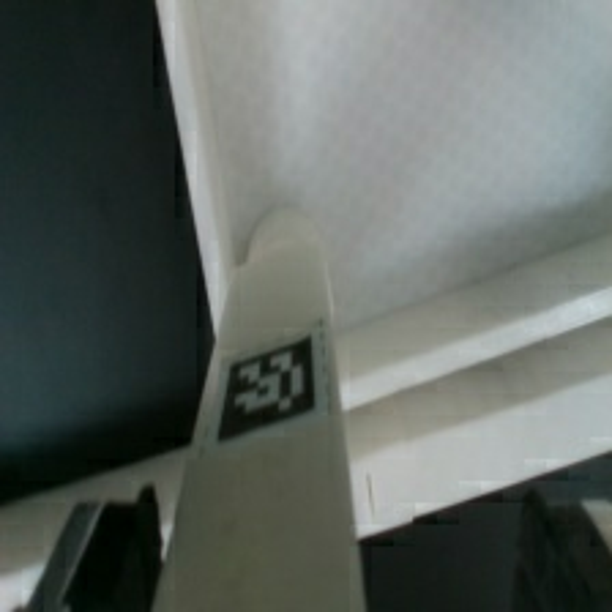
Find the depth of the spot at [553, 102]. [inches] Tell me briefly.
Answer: The spot at [553, 102] sits 6.7 inches from the camera.
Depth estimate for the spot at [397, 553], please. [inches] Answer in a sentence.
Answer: From the viewpoint of this photo, the spot at [397, 553] is 8.4 inches away.
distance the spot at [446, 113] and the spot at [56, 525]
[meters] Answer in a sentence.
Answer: The direct distance between the spot at [446, 113] and the spot at [56, 525] works out to 0.187 meters.
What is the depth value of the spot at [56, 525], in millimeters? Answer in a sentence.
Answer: Along the camera's viewing axis, the spot at [56, 525] is 184 millimeters out.
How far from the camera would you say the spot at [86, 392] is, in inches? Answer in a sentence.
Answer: The camera is separated from the spot at [86, 392] by 7.4 inches.
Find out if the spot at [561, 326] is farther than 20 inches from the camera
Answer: No
